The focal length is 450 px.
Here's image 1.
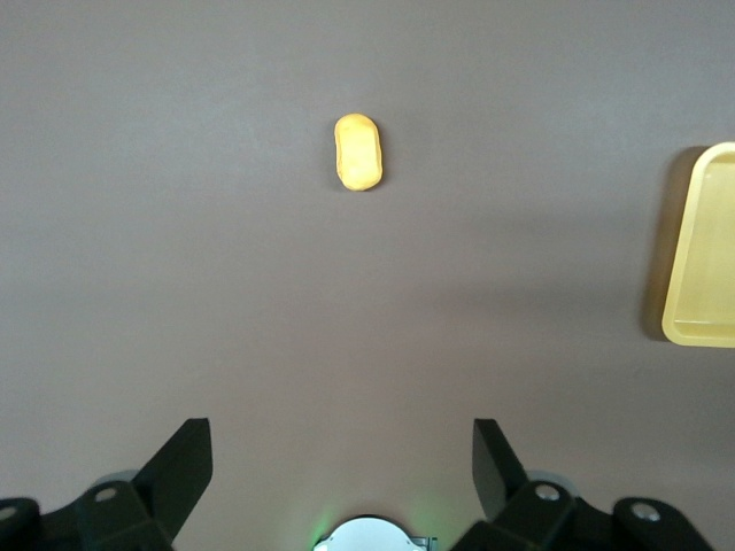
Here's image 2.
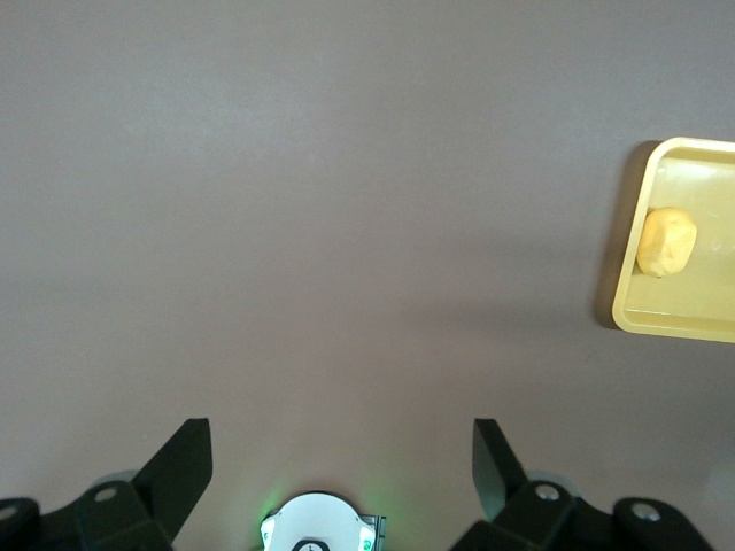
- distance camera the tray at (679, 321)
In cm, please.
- ~62.4 centimeters
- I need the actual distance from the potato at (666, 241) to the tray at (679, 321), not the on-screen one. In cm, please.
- ~13.8 centimeters
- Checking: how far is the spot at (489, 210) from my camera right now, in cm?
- ~60.4 centimeters
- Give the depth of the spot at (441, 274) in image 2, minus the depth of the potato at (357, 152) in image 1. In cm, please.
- 10.1 centimeters
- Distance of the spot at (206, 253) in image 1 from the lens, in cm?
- ~62.7 centimeters
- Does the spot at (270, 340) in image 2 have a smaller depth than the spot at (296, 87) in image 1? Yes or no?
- no
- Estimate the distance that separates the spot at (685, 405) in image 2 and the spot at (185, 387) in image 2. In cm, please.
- ~75.1 centimeters
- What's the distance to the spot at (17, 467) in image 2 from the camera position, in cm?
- ~71.7 centimeters
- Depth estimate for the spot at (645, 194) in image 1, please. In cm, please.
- ~57.1 centimeters
